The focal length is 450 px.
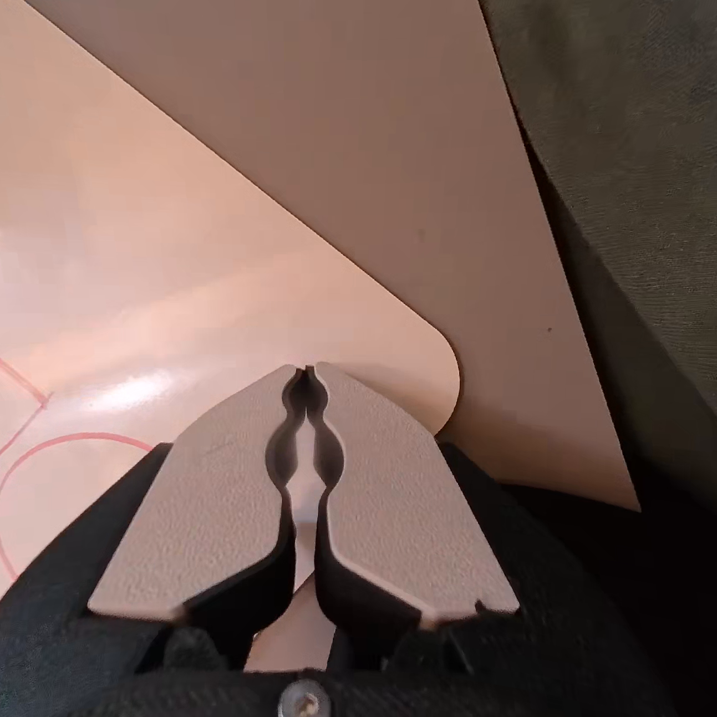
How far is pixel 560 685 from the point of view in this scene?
0.181 feet

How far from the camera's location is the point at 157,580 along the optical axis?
0.061 m

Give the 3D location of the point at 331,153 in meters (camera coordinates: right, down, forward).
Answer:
(-0.011, -0.065, 0.153)

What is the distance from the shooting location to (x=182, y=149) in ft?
0.513

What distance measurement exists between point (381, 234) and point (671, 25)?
0.078 m

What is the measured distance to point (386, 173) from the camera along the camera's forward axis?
0.152 m

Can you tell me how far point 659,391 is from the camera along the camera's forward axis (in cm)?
13.7

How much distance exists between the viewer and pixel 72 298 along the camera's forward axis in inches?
6.10

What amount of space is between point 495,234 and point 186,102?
0.113 meters

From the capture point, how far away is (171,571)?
63 mm

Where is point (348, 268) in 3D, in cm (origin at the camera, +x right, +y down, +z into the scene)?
(-0.5, -2.8, 15.0)

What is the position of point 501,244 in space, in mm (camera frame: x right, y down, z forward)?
(42, -33, 148)

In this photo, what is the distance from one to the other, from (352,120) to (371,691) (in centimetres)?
15.5

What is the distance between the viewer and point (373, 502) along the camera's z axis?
8.0 cm

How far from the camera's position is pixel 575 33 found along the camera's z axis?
0.136 m

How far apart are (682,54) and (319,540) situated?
132mm
